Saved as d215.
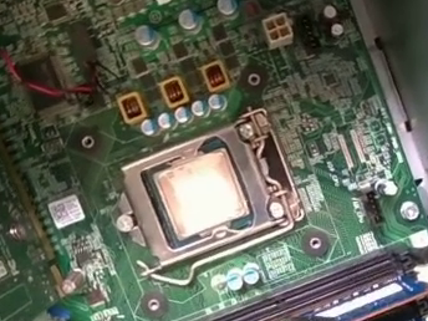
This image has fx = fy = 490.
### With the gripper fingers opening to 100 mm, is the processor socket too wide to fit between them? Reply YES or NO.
NO

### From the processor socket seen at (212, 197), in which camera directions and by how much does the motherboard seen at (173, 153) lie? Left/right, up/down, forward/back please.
16 mm left, 18 mm up and 1 mm back

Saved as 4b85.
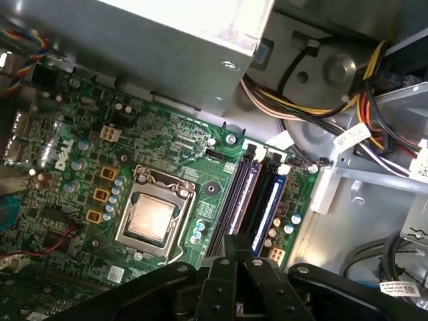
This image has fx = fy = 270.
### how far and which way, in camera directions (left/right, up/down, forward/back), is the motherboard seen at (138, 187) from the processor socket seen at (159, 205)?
16 mm left, 15 mm up and 1 mm back

